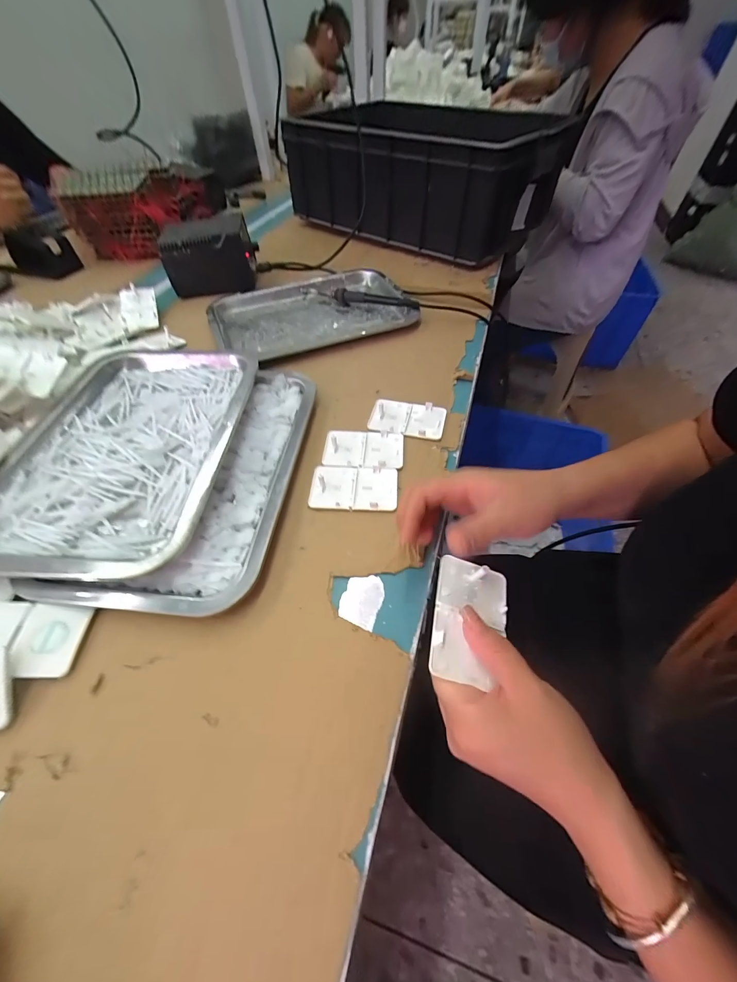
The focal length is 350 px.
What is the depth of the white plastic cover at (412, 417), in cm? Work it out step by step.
Endpoints: (371, 412), (444, 424)
True span ~ 8.7 cm
Span in pixels = sqrt((444 - 371)**2 + (424 - 412)**2) = 74 px
Depth = focal length * true span / span in pixels = 350 * 8.7 / 74 = 41.1 cm
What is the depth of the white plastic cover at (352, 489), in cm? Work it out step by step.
Endpoints: (310, 487), (397, 491)
True span ~ 8.8 cm
Span in pixels = sqrt((397 - 310)**2 + (491 - 487)**2) = 87 px
Depth = focal length * true span / span in pixels = 350 * 8.8 / 87 = 35.4 cm
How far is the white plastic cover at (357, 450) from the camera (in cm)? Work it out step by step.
Endpoints: (323, 448), (403, 452)
True span ~ 8.7 cm
Span in pixels = sqrt((403 - 323)**2 + (452 - 448)**2) = 80 px
Depth = focal length * true span / span in pixels = 350 * 8.7 / 80 = 38.1 cm
